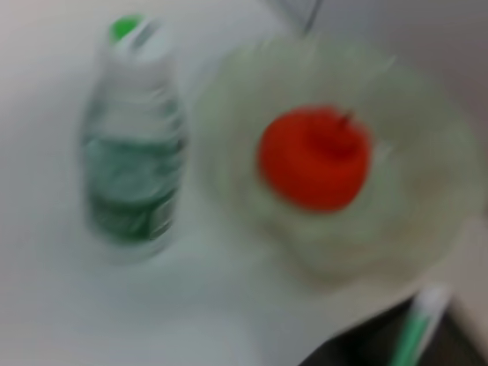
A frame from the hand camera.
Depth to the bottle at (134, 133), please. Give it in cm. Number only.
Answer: 26.2
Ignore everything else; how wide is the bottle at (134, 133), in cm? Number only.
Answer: 5.4
